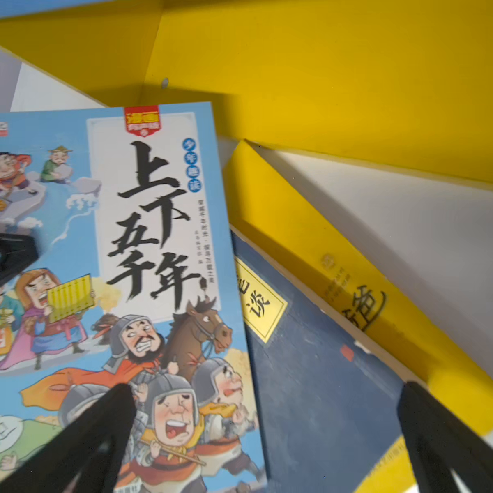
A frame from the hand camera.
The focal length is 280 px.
Q: How far is the yellow book at column 271, row 214 from the end of the gripper fingers?
A: That's about 0.118 m.
Q: Left/right offset of the cover at column 123, row 307 with respect to the end effector?
A: It comes to 0.086 m left.
